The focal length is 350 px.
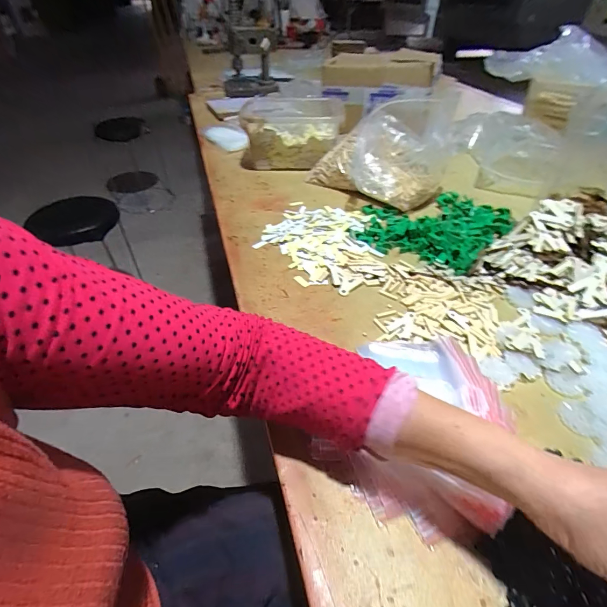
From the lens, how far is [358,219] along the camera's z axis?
67.1 cm

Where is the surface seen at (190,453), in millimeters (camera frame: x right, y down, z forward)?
(-350, 463, 1076)

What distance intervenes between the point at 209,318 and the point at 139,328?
0.060m

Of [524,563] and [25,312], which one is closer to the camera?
[25,312]

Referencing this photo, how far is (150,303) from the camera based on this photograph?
0.793ft

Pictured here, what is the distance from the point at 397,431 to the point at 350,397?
0.137 feet

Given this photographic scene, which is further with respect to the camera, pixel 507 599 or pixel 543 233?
pixel 543 233

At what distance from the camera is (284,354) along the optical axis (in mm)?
294

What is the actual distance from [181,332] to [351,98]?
94.6cm

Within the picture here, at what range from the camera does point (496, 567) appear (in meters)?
0.274

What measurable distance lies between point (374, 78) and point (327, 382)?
1.018 m

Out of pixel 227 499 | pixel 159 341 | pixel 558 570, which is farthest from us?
pixel 227 499

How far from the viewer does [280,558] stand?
14.27 inches

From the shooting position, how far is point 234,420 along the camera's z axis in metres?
1.089

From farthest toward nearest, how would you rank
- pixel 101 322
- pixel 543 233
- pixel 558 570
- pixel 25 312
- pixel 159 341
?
pixel 543 233
pixel 558 570
pixel 159 341
pixel 101 322
pixel 25 312

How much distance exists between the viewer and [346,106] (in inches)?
38.70

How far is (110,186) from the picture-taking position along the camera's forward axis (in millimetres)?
2173

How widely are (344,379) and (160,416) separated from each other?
990 mm

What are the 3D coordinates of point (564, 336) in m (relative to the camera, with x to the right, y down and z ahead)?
(0.335, 0.043, 0.448)

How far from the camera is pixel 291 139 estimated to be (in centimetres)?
82.6

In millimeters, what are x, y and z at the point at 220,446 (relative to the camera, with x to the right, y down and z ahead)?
(-258, 445, 1082)

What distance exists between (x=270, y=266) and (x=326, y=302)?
4.66 inches

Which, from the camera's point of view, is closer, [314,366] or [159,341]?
[159,341]
